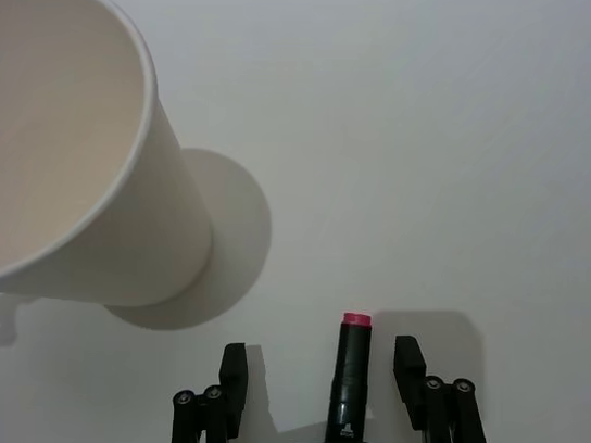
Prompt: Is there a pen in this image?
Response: yes

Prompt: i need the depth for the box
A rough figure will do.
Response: This photo doesn't show any box.

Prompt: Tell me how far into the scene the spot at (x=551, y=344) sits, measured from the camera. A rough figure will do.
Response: about 20 cm

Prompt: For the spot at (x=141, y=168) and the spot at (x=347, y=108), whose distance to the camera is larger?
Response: the spot at (x=347, y=108)

